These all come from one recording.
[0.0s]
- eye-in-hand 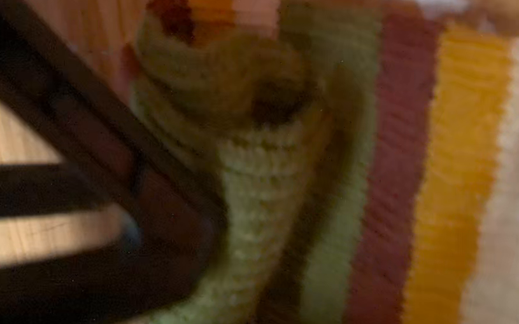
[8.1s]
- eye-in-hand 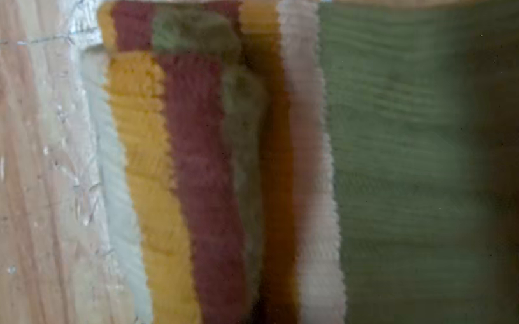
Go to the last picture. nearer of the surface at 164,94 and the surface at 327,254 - the surface at 164,94
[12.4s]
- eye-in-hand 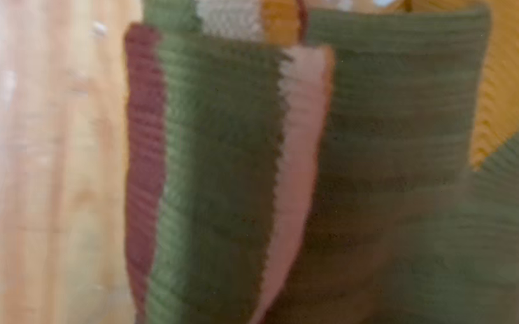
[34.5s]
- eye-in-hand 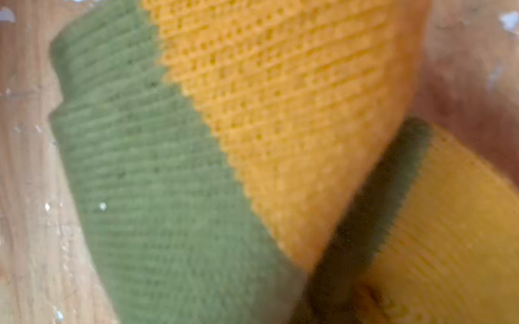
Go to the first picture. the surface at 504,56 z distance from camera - 6.4 cm
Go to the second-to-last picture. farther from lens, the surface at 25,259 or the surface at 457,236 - the surface at 457,236
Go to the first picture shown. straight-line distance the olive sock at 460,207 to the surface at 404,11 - 3.1 cm
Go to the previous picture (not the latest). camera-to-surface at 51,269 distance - 10.1 cm
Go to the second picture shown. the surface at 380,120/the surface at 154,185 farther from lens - the surface at 380,120
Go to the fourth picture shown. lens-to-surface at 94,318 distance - 13.5 cm
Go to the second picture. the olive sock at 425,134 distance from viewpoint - 9.6 cm
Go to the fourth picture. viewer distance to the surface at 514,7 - 9.9 cm
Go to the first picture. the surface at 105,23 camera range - 9.7 cm
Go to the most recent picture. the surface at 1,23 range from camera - 12.1 cm
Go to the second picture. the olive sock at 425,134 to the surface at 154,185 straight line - 5.7 cm
